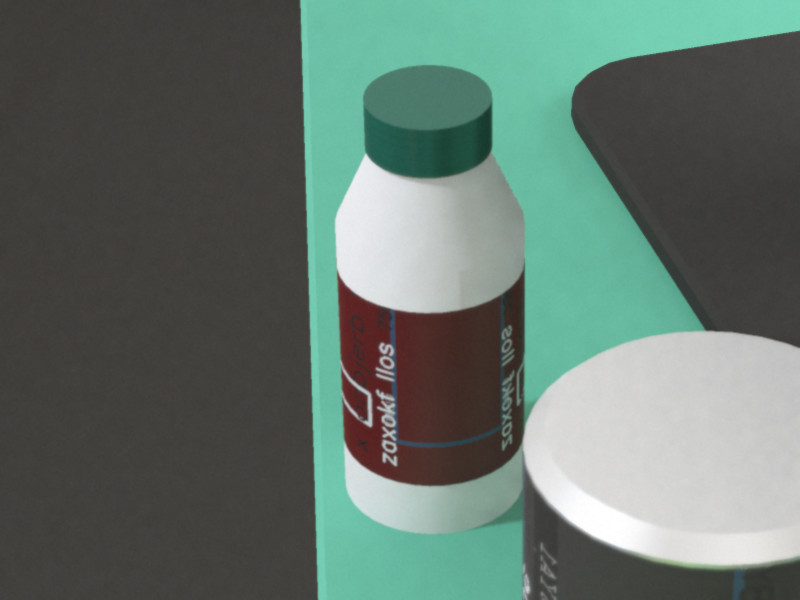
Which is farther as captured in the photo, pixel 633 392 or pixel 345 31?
pixel 345 31

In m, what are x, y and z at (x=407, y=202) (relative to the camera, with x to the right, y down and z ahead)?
(0.002, -0.023, 0.659)

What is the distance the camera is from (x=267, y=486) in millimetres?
2021

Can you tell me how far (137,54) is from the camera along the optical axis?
2.543 meters

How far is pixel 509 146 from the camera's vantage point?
2.812 ft

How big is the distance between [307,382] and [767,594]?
1.598 meters

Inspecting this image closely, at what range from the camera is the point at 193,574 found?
6.370 feet

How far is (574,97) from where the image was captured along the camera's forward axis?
2.831 ft

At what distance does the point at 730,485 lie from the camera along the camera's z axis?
540 mm

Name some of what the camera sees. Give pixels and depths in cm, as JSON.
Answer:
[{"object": "bottle", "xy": [431, 309], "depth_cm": 66.7}]

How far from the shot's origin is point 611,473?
21.42 inches

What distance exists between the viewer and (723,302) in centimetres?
76.8

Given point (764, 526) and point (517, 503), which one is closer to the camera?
point (764, 526)

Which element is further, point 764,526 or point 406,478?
point 406,478

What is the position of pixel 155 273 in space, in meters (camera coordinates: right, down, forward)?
(-0.193, -0.021, 2.250)

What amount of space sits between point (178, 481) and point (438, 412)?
53.46 inches

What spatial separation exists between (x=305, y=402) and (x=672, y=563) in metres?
1.579

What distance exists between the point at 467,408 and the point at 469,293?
0.033 metres
